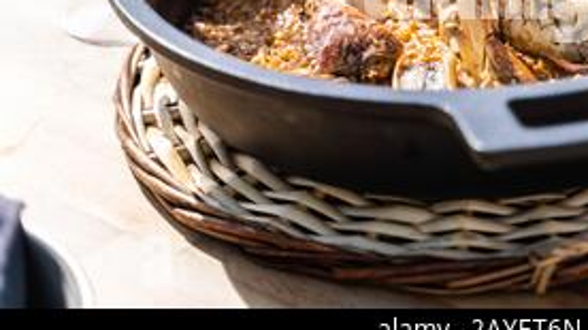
the woven wicker trivet depth value = 93cm
the glass base z-depth = 112cm
the browned meat piece at (352, 45) depth value = 99cm
